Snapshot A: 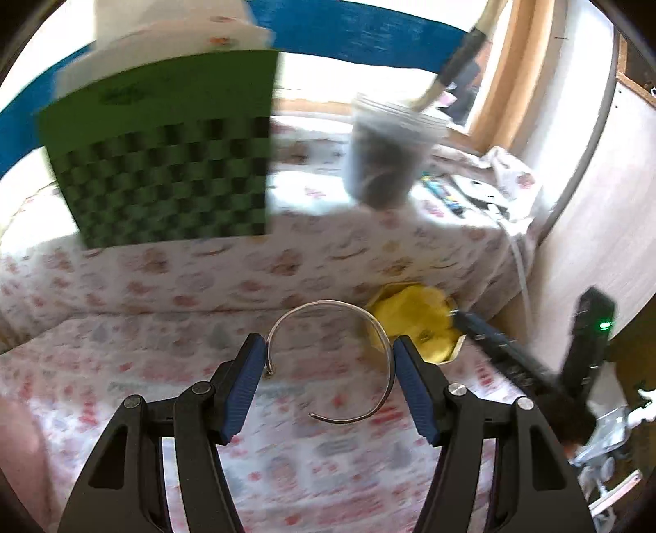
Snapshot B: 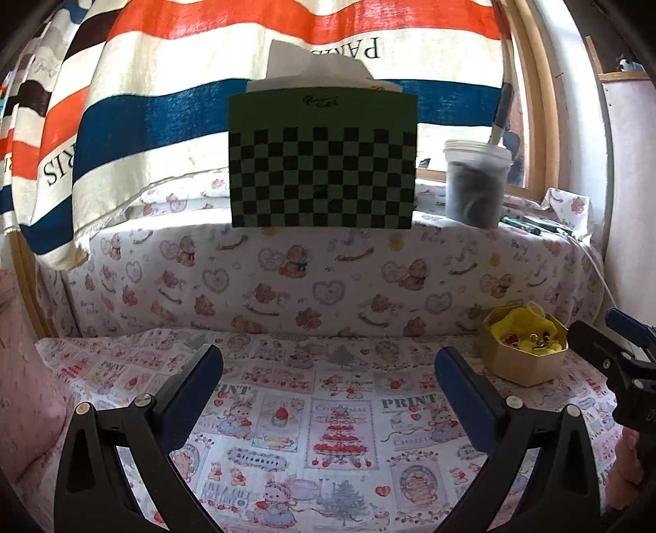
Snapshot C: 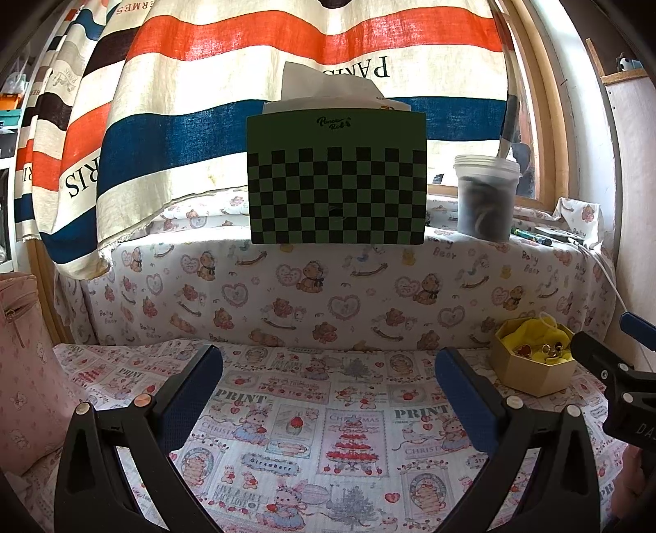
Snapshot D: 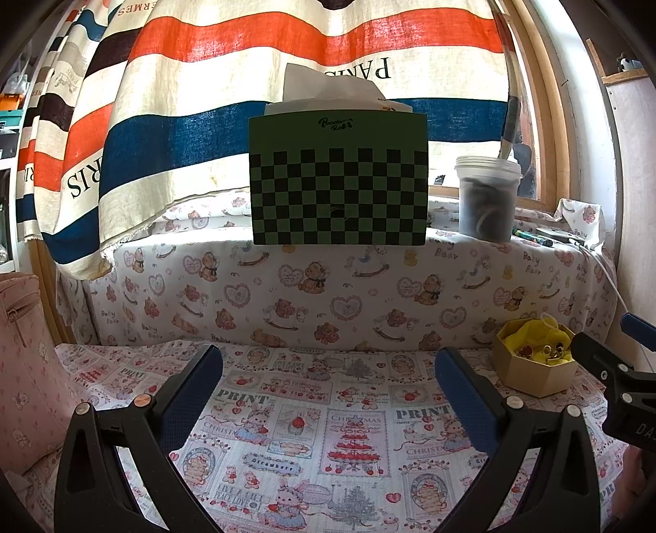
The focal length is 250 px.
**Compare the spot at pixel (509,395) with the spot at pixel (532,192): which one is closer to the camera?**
The spot at pixel (509,395)

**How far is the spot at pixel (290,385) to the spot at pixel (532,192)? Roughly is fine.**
57 cm

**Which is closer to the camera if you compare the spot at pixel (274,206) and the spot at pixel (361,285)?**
The spot at pixel (274,206)

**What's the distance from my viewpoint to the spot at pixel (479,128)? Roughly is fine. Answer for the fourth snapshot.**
25 cm

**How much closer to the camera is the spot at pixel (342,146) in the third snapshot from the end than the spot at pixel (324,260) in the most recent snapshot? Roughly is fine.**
7 cm

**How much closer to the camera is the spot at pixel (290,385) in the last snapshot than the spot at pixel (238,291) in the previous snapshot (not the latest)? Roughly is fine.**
5 cm

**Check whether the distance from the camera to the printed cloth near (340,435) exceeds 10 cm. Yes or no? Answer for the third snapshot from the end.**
Yes

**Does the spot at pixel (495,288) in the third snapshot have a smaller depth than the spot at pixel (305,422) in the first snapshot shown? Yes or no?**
No

